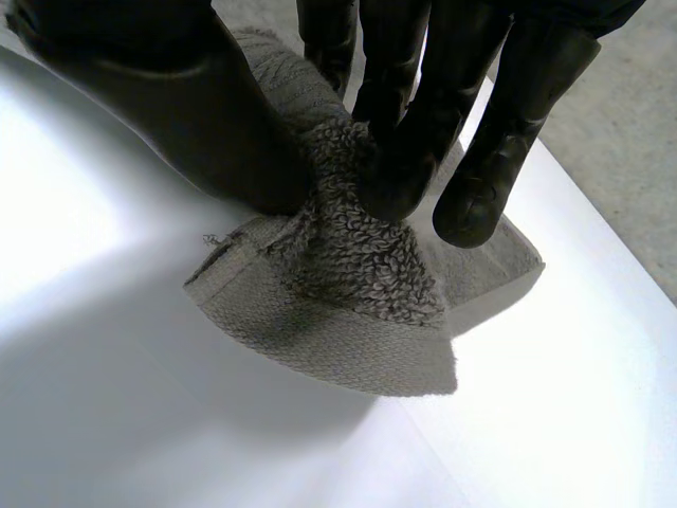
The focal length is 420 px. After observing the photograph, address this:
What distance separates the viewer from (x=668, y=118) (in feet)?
1.742

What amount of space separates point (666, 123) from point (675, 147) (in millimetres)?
34

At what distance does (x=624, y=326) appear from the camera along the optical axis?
464mm

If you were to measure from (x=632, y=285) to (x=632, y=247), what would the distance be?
0.091 m

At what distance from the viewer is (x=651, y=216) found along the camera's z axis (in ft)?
1.890

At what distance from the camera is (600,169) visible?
59.5 centimetres

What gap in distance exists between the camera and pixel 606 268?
520mm

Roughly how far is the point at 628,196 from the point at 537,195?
0.178m

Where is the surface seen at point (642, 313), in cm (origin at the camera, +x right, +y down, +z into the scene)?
(38.3, 7.9, 51.4)

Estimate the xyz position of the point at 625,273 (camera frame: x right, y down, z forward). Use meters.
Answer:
(0.388, 0.031, 0.550)

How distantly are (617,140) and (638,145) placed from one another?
0.085ft

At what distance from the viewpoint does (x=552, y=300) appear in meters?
0.399

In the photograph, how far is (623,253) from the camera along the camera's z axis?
584mm

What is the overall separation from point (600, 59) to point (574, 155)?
0.128 metres

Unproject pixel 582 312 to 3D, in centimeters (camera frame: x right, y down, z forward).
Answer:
(25.3, 6.4, 42.2)

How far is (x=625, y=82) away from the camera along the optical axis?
21.43 inches

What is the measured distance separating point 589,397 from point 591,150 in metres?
0.391

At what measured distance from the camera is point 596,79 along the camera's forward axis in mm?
563
